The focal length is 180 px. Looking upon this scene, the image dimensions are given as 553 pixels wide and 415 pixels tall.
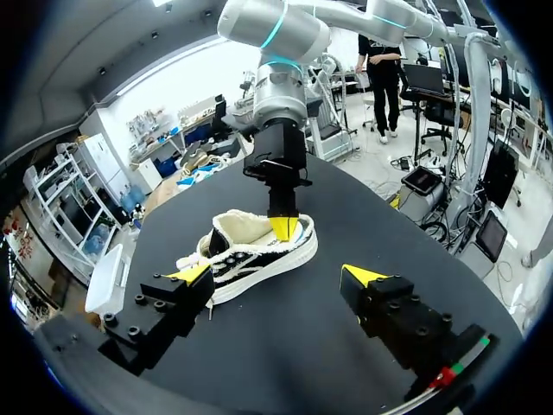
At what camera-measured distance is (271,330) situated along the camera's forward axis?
8.35 inches

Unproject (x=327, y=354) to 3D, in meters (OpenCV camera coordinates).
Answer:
(0.062, 0.189, 0.165)

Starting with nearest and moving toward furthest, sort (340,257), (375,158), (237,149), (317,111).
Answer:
(340,257), (317,111), (237,149), (375,158)

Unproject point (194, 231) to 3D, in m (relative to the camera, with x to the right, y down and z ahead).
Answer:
(-0.219, 0.073, 0.442)

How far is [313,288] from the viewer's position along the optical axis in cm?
24.6

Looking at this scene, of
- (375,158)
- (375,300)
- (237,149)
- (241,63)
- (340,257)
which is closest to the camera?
(375,300)

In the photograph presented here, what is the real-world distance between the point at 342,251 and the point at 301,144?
0.613 feet

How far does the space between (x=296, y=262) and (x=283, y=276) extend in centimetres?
3.2

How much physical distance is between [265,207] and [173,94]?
4.482 meters

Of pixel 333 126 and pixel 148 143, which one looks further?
pixel 148 143

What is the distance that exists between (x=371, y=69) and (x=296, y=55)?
205.7 cm

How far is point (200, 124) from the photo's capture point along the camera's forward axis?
3.474m

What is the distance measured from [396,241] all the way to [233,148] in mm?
1436

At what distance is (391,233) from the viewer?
0.871 feet

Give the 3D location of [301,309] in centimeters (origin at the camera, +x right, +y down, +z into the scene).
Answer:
(3.3, 15.1, 22.6)

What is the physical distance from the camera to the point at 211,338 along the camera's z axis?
217 millimetres

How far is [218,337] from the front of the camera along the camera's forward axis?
0.713 feet

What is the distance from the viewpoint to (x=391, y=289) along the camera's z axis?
0.215ft

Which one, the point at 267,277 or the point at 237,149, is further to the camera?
the point at 237,149

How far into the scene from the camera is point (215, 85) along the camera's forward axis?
337.7 cm

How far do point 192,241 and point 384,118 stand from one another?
237.3 centimetres

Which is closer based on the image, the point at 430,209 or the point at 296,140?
the point at 296,140

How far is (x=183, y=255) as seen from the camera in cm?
38.3
